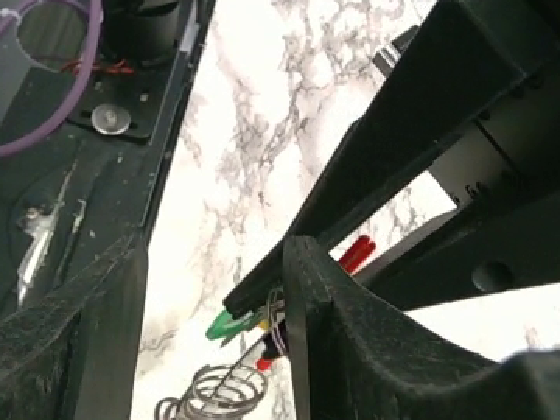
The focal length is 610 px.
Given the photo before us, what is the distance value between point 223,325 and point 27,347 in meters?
0.127

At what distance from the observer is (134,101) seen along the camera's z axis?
1.611 feet

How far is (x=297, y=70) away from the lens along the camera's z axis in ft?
1.835

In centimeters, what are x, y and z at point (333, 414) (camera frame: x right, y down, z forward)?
(0.7, 2.6, 8.0)

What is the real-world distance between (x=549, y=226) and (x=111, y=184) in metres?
0.378

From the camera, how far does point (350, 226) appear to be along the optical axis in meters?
0.158

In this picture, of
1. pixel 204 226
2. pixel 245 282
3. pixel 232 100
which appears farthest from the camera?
pixel 232 100

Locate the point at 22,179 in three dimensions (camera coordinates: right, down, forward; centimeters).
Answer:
(-18.8, -2.2, 43.5)

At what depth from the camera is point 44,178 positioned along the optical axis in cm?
44.0

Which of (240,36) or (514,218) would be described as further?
(240,36)

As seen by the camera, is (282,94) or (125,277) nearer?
(125,277)

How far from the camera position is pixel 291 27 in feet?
1.924

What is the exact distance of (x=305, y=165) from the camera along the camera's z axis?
1.663ft

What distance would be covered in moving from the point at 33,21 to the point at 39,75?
0.064m

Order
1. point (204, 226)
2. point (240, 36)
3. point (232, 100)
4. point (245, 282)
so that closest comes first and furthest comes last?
point (245, 282), point (204, 226), point (232, 100), point (240, 36)

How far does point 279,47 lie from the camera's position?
569mm

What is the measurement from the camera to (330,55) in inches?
22.79

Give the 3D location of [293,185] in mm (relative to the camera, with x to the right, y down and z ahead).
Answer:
(10, -20, 494)

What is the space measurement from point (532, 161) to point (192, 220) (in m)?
0.335

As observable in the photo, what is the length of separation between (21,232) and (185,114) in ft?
0.540

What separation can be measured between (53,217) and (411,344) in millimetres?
389

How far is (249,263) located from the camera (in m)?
0.450

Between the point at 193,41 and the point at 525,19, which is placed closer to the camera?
the point at 525,19
